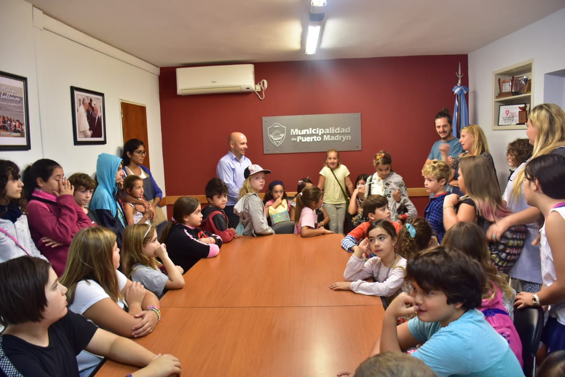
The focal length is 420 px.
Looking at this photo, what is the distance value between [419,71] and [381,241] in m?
4.36

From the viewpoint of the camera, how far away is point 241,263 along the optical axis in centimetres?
301

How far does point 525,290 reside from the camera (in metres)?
2.32

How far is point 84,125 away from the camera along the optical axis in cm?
412

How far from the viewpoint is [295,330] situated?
6.25 ft

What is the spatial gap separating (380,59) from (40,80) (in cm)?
435

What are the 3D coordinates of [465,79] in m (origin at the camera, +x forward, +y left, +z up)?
(6.00, -2.60, 1.54)

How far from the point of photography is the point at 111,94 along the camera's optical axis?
4742 millimetres

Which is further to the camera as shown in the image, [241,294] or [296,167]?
[296,167]

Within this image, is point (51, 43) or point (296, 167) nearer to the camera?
point (51, 43)

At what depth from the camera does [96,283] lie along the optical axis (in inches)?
74.7

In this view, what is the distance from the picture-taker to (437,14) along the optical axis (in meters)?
3.90

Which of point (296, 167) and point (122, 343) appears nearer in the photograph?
point (122, 343)

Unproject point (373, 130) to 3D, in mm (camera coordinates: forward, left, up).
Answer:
(6141, -1326, 848)

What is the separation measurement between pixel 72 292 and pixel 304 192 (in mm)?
2295

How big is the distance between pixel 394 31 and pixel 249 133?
2556mm

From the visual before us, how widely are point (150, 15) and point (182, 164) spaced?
296cm

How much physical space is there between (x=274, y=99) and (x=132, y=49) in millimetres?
2073

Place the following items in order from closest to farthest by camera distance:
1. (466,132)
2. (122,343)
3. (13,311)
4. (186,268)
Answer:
(13,311)
(122,343)
(186,268)
(466,132)

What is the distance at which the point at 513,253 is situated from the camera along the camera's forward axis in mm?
2334

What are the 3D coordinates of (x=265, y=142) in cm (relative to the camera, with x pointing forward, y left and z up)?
(621, 24, 68)

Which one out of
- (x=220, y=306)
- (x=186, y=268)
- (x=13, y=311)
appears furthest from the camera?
(x=186, y=268)

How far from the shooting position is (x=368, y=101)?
611 centimetres
